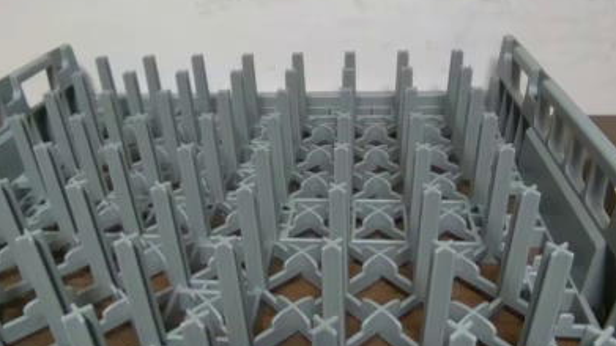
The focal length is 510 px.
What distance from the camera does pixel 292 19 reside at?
1.856 ft

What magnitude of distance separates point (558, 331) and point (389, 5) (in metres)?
0.377

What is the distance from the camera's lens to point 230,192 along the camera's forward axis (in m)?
0.439

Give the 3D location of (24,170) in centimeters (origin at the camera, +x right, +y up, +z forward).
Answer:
(-26.7, 0.2, 47.7)

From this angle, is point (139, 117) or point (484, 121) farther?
point (139, 117)

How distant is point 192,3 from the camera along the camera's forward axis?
1.861ft

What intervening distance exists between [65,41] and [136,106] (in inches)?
4.87

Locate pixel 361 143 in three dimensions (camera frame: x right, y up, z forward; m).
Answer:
(0.053, 0.029, 0.512)

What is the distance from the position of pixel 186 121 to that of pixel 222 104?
0.046 m

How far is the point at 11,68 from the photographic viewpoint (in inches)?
24.52

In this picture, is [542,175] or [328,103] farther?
[328,103]

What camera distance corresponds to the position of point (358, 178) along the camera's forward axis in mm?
444

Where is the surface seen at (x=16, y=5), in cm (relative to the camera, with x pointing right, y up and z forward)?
(-33.3, 19.2, 58.7)

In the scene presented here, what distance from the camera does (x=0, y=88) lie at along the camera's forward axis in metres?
0.465

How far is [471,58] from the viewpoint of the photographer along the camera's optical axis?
1.862ft

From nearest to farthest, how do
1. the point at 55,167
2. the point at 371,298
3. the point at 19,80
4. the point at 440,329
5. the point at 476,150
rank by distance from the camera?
the point at 440,329
the point at 371,298
the point at 55,167
the point at 476,150
the point at 19,80

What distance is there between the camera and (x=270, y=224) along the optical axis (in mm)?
363

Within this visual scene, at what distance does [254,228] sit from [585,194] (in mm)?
205

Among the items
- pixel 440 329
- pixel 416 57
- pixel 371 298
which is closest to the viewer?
pixel 440 329

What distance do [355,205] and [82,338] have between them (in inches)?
9.60

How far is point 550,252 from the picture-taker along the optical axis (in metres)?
0.236

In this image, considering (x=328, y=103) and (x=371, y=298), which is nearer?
(x=371, y=298)

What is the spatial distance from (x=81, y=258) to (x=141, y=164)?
15.4 cm
